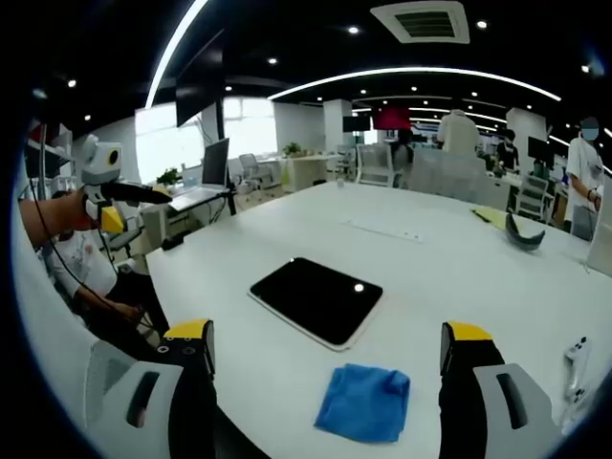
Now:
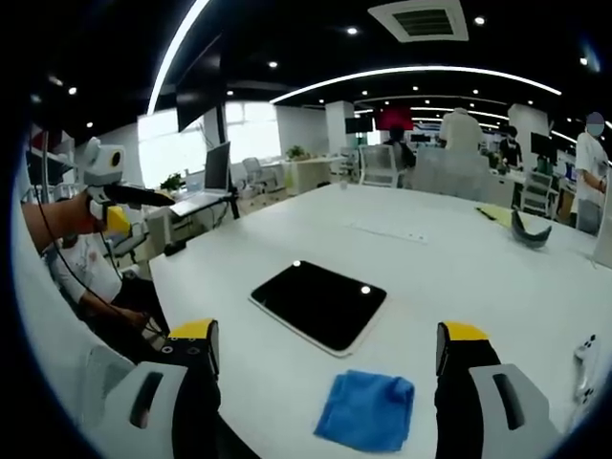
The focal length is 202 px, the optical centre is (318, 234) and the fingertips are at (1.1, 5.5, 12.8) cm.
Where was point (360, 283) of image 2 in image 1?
[356, 280]
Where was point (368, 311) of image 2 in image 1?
[365, 307]
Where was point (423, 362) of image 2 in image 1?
[422, 358]
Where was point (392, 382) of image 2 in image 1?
[389, 376]
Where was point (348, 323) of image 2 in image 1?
[346, 319]
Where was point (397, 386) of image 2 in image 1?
[393, 379]
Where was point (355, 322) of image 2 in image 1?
[352, 318]
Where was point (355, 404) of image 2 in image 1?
[352, 395]
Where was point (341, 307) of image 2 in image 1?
[339, 303]
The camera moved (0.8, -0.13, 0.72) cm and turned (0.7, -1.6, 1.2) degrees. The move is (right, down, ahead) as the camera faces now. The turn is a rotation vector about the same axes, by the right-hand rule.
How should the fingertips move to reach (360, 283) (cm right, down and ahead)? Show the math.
In image 1: (356, 280)
Lens distortion: small
Corrected for the turn = (356, 280) rotated by (-0.7, 1.6, -1.2) degrees = (363, 282)
Parallax in x = 363 - 360 = 3 px, too small to triangulate
Estimated depth ≈ 38.4 cm
Right of the camera ≈ 8.2 cm
Down from the camera ≈ 9.7 cm
From the fingertips = (right, down, depth) - fingertips = (8.2, 9.7, 38.4) - (1.1, 5.5, 12.8) = (7.1, 4.2, 25.6) cm
Would the fingertips close on that exact spot? no
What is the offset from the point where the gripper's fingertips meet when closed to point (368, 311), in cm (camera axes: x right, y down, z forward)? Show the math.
In image 1: (365, 307)
Lens distortion: small
Corrected for the turn = (365, 307) rotated by (-0.7, 1.6, -1.2) degrees = (373, 309)
Parallax in x = 373 - 368 = 5 px, too small to triangulate
Estimated depth ≈ 31.4 cm
Right of the camera ≈ 8.5 cm
Down from the camera ≈ 12.9 cm
From the fingertips = (right, down, depth) - fingertips = (8.5, 12.9, 31.4) - (1.1, 5.5, 12.8) = (7.4, 7.4, 18.6) cm
Would the fingertips close on that exact spot? no
